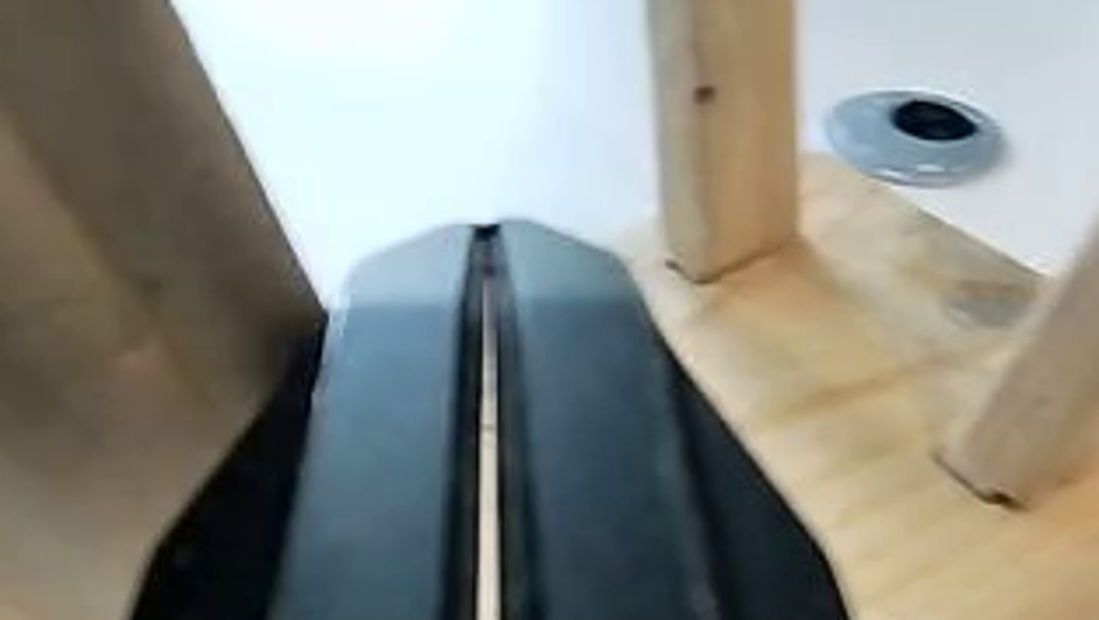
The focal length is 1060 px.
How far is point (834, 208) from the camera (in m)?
0.261
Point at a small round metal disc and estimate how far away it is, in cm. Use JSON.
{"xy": [897, 134], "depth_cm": 35.8}
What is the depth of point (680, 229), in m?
0.244
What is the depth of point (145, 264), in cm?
8.3
